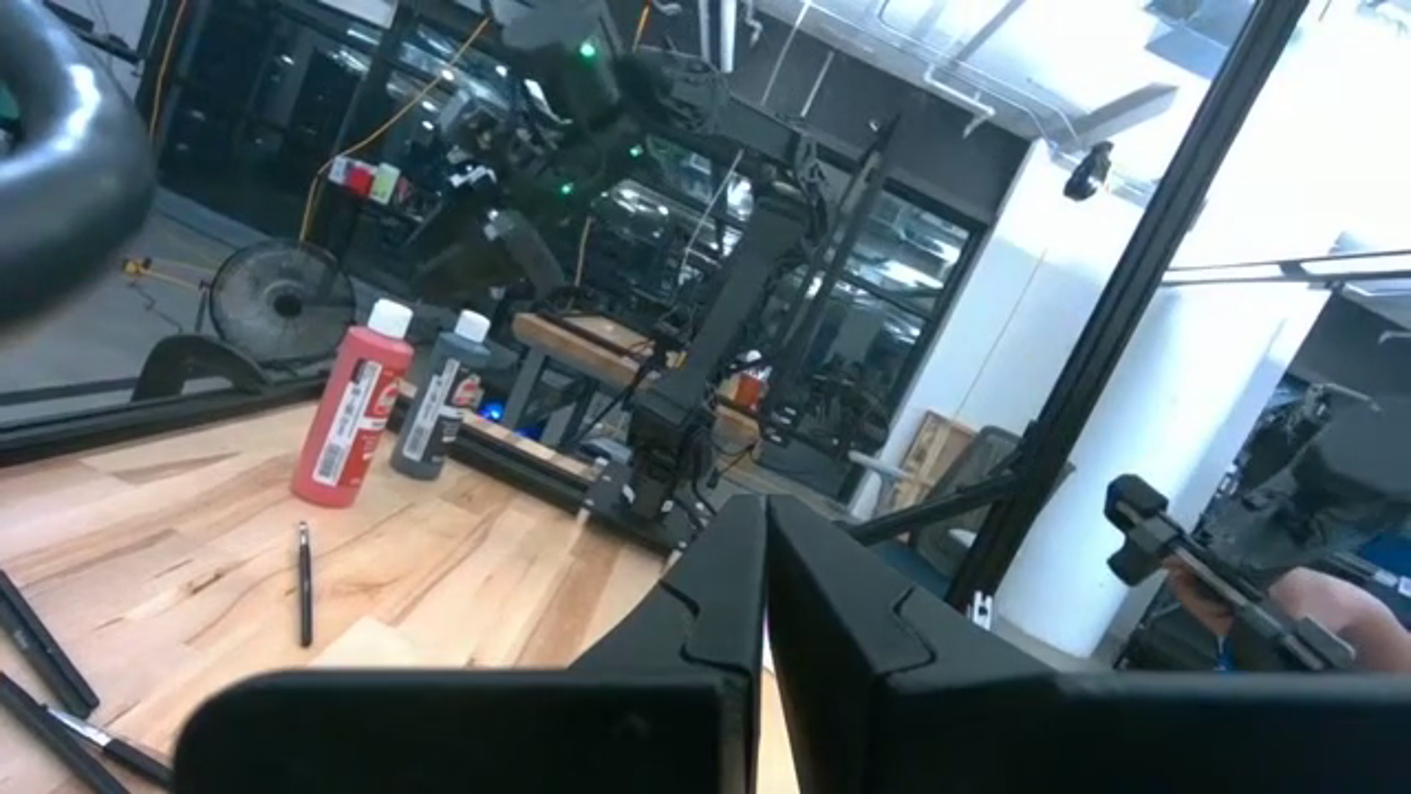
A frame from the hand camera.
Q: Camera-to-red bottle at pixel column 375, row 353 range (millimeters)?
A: 534 mm
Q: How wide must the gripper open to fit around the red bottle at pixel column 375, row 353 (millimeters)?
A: 49 mm
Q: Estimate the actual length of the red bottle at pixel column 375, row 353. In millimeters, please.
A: 168 mm
